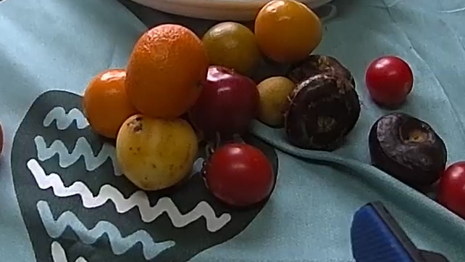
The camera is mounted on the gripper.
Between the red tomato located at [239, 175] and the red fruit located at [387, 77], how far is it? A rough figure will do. ~12 centimeters.
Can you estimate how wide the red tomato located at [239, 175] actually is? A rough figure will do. ~3 centimeters.
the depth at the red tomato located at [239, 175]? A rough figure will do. ~20 centimeters.
